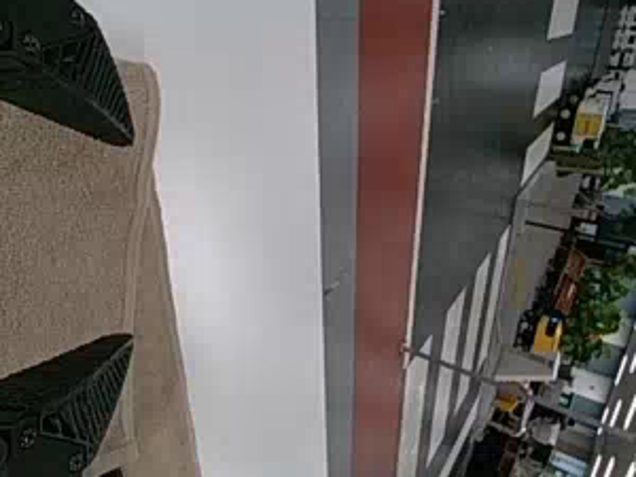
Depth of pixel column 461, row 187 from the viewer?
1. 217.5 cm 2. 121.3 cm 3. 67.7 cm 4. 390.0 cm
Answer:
4
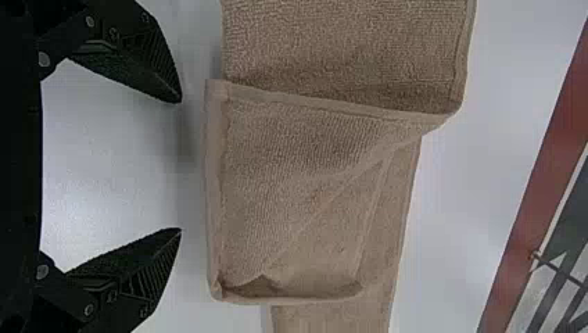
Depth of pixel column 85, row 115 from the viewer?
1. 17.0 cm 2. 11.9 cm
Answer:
1
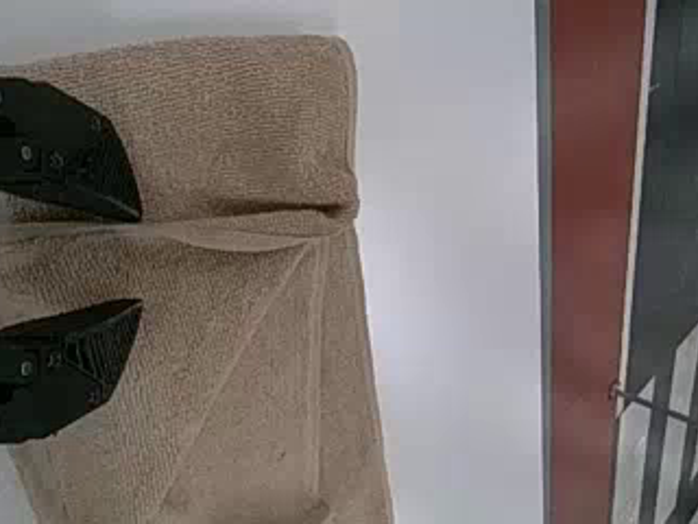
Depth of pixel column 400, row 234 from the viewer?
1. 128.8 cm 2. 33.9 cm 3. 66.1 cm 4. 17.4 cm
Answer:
2
